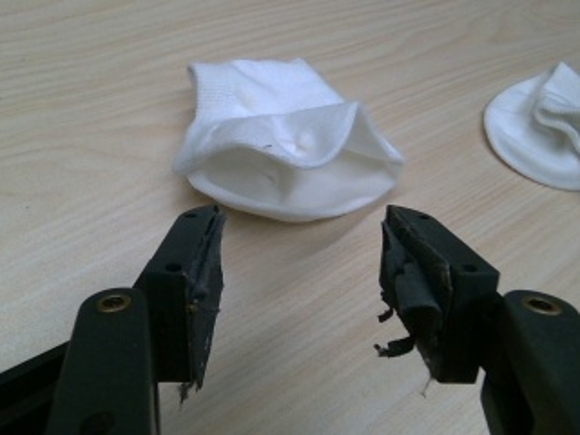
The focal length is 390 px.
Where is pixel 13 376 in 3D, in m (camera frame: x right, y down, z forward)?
(-0.043, 0.025, 0.059)

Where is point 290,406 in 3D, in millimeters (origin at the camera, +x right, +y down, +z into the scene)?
(0, 60, 125)

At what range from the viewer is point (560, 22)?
13.19 inches

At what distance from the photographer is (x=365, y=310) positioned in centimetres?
14.9

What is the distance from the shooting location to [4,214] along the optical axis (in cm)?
13.5

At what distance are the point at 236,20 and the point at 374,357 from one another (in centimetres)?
20.2

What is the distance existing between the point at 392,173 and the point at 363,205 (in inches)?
0.80

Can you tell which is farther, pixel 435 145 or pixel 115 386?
pixel 435 145

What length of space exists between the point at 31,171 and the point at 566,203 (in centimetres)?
25.3

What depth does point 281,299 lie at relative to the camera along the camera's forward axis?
0.143 metres

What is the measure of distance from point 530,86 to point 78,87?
26.3cm

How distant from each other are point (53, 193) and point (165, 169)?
4.4 cm

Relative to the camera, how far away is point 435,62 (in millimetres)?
258

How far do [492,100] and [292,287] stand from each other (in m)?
0.187

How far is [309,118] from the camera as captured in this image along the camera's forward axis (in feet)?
0.474

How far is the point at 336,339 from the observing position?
0.460 feet

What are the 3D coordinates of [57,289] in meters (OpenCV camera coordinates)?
(-0.078, 0.024, 0.126)

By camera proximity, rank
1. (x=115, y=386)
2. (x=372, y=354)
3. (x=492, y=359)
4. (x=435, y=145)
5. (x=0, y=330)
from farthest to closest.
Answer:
(x=435, y=145) → (x=372, y=354) → (x=0, y=330) → (x=492, y=359) → (x=115, y=386)

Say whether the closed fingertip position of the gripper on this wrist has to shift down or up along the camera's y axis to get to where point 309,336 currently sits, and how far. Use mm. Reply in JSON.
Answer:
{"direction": "down", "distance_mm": 35}

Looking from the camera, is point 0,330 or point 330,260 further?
point 330,260

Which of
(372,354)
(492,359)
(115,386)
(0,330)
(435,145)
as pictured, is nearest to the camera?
(115,386)

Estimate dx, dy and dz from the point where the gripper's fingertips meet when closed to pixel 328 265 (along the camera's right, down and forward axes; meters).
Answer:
(0.011, 0.012, 0.043)

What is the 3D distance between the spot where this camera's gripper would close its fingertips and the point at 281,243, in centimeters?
4.4

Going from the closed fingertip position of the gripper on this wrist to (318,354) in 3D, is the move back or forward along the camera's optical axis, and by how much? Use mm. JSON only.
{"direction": "forward", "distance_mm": 23}

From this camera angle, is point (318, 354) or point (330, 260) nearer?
point (318, 354)

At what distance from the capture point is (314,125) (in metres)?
0.142

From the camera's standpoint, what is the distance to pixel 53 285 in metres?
0.127
